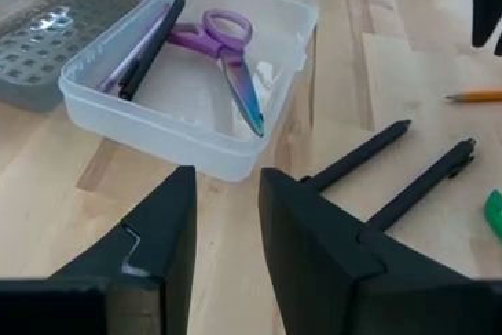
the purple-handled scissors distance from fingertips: 26.0 cm
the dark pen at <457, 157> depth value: 28.7 cm
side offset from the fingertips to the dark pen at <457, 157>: 16.4 cm right
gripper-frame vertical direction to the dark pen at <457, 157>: down
